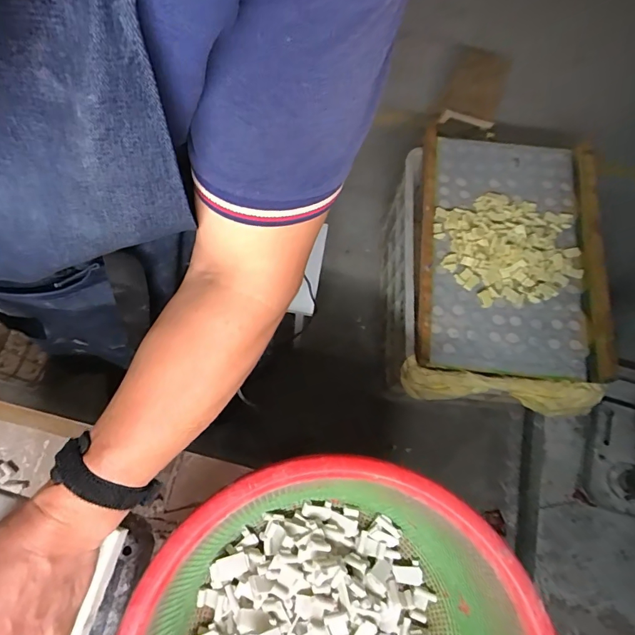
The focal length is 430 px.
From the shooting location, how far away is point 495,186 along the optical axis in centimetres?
115.1

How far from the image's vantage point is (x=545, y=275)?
1.038 meters

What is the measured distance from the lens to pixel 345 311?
136.4cm

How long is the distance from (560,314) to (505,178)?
15.46 inches

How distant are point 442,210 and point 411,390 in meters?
0.448

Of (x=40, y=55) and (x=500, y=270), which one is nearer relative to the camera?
(x=40, y=55)

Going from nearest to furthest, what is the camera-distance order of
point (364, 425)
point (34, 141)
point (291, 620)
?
1. point (34, 141)
2. point (291, 620)
3. point (364, 425)

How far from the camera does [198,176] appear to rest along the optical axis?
0.238 meters

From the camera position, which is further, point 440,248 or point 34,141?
point 440,248

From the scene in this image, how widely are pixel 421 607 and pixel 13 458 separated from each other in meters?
0.589

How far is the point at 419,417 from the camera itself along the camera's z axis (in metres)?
1.302

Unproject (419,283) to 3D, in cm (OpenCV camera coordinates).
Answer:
(23.3, -7.6, 100.9)

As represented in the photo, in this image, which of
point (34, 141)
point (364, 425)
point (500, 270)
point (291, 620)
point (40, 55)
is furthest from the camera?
point (364, 425)

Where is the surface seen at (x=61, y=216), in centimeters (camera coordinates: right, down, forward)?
(-13.7, -5.4, 22.3)

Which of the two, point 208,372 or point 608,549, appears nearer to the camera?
point 208,372

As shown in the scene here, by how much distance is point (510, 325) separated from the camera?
0.988 m

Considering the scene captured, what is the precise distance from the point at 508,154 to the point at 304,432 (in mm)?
1007

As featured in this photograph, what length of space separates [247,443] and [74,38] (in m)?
1.387

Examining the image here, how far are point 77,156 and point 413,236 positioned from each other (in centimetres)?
96.7

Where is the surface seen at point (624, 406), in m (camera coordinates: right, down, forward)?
(0.829, 0.245, 1.210)

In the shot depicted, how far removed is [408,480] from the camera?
0.464 m

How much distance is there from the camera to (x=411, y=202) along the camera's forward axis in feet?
3.718

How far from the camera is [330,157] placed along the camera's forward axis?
9.21 inches
